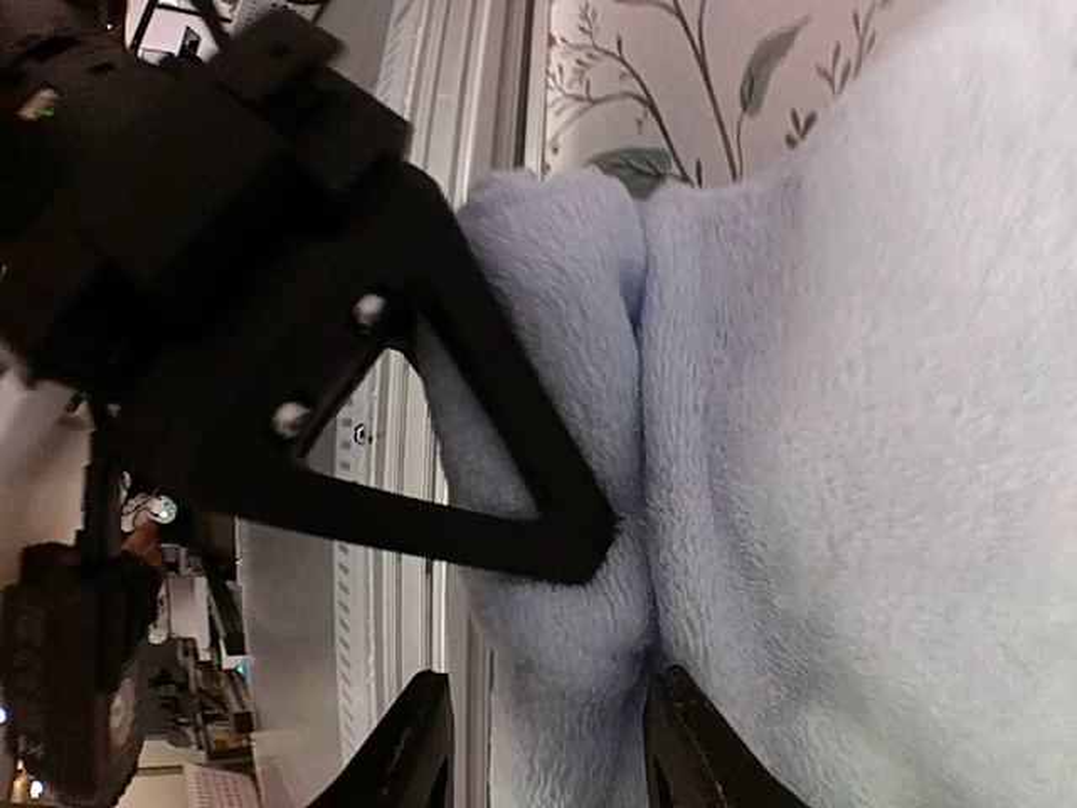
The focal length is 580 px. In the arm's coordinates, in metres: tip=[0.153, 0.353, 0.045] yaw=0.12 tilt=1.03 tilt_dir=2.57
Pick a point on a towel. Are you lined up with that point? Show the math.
Towel: at (810, 366)
Spot straight below the gripper: (589, 681)
Gap right in the image ≈ 0.038 m
Gap up in the image ≈ 0.056 m
Image right, in the arm's axes = (cos(yaw), sin(yaw)) = (cos(0.12), sin(0.12)) = (0.993, 0.120)
Image up, in the arm's axes = (-sin(yaw), cos(yaw)) = (-0.120, 0.993)
Move = gap right × image right + gap up × image up = 0.038 × (0.993, 0.120) + 0.056 × (-0.120, 0.993) = (0.031, 0.060) m
Target = tip + move = (0.153, 0.353) + (0.031, 0.060) = (0.184, 0.413) m
Distance to move = √(0.031² + 0.060²) = 0.068 m
Lined up (within 0.02 m)? 0.068 ≥ 0.02, so no
